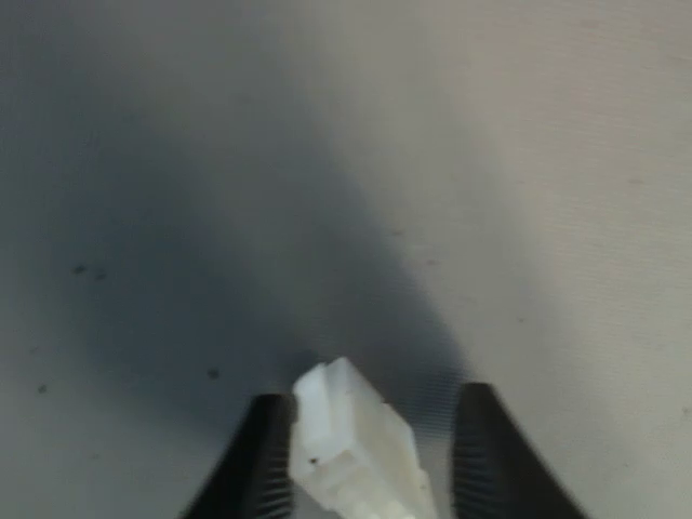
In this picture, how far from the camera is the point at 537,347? 11.8 centimetres, roughly.
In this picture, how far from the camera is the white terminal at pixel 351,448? 10.0 centimetres, roughly.
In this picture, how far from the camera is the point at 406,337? 11.5 centimetres, roughly.
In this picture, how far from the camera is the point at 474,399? 11.1 centimetres, roughly.
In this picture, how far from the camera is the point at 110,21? 8.9 centimetres, roughly.
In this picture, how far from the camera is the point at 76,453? 11.9 centimetres, roughly.
